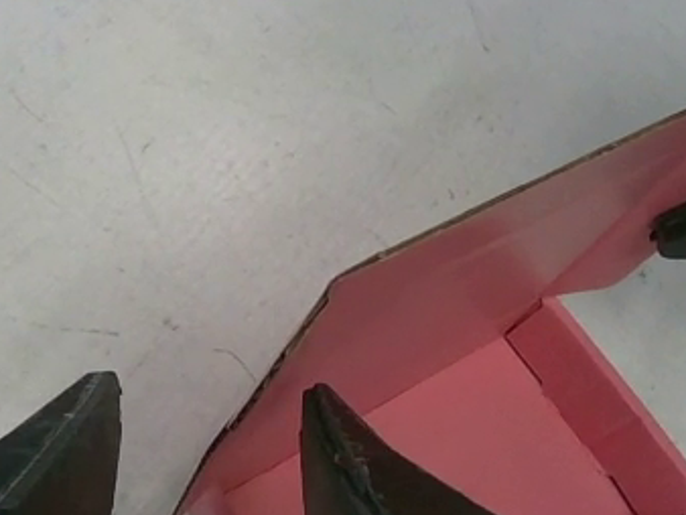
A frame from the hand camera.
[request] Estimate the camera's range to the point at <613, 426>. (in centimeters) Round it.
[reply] Roughly 26 centimeters.
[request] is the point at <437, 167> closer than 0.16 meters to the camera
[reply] No.
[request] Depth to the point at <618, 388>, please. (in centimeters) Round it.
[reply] Roughly 26 centimeters.
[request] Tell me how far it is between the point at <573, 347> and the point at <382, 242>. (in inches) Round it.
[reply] Roughly 3 inches.
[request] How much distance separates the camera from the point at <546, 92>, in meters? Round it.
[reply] Roughly 0.33 meters.
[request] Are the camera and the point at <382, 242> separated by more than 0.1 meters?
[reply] Yes.
